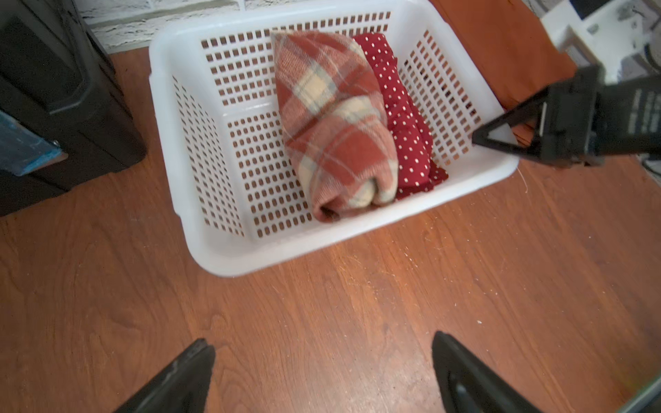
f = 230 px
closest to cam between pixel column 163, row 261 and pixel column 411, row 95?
pixel column 163, row 261
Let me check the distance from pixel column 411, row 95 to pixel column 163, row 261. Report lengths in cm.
41.0
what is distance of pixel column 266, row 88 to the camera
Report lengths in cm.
33.0
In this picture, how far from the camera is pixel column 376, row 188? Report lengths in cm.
22.3
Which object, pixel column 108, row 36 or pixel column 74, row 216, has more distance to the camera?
pixel column 108, row 36
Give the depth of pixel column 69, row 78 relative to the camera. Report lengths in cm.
20.3
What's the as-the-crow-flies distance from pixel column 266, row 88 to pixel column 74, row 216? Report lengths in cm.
28.8
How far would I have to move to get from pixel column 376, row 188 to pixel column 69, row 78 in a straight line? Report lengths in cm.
28.9
